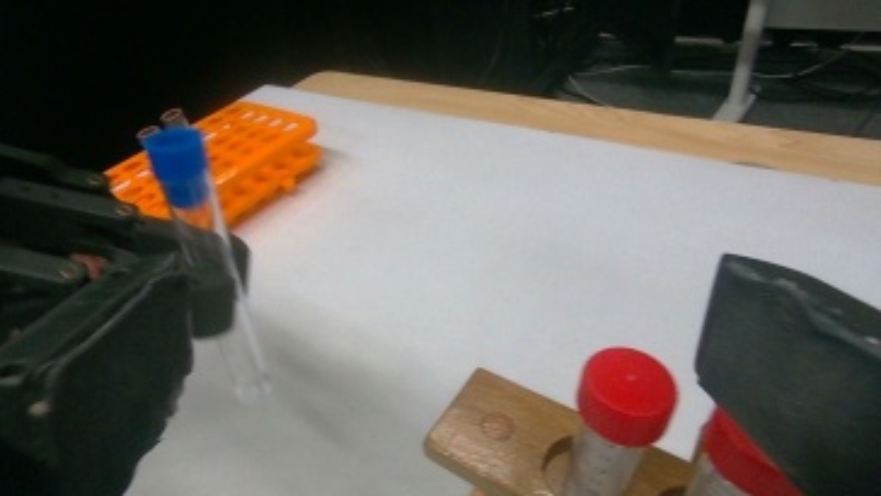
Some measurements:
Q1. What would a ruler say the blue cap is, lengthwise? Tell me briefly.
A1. 22mm.

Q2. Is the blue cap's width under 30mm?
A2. Yep.

